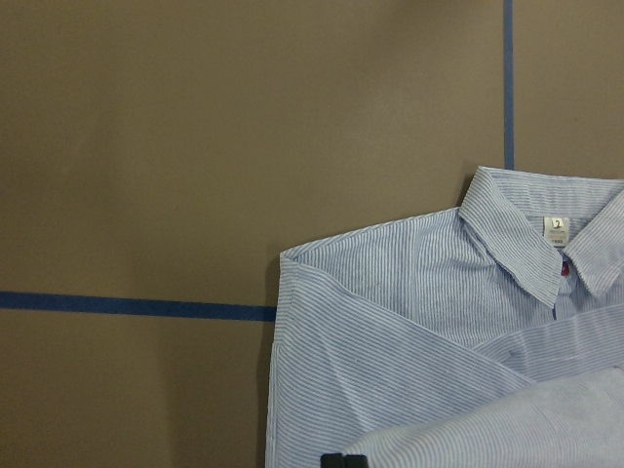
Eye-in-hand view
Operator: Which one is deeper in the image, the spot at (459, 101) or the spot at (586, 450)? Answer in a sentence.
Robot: From the camera's viewpoint, the farther of the spot at (586, 450) and the spot at (459, 101) is the spot at (459, 101).
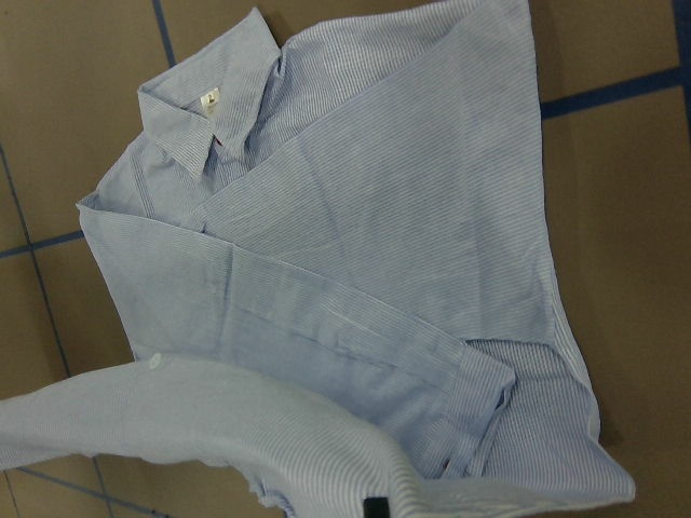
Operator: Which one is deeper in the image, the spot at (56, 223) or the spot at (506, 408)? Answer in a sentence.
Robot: From the camera's viewpoint, the farther of the spot at (506, 408) and the spot at (56, 223) is the spot at (56, 223).
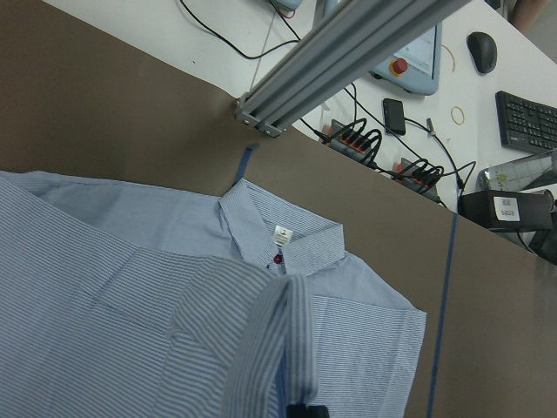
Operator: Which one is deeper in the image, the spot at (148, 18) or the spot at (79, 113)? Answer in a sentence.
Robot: From the camera's viewpoint, the farther of the spot at (79, 113) and the spot at (148, 18) is the spot at (148, 18).
